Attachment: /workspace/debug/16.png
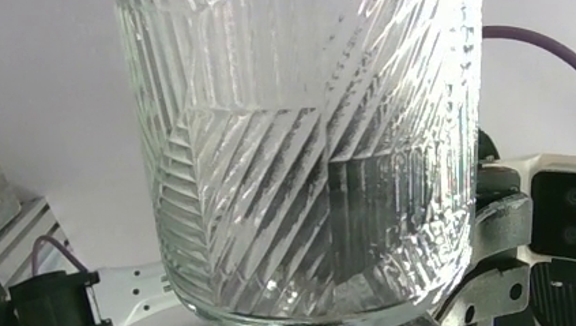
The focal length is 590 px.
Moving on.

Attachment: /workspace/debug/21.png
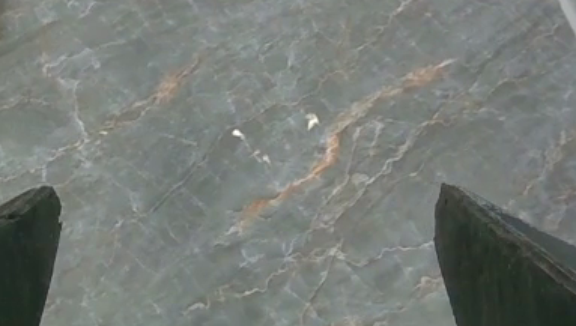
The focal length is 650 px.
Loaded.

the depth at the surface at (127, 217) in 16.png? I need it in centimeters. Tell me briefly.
Roughly 88.8 centimeters from the viewpoint.
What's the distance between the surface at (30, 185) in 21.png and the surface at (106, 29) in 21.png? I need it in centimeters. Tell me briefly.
Approximately 11.7 centimeters.
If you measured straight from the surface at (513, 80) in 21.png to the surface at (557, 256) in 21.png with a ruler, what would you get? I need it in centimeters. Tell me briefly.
The distance is about 34.1 centimeters.
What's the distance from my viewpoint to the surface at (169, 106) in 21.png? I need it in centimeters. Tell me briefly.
It's roughly 41.5 centimeters from the lens.
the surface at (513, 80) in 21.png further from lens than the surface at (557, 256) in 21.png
yep
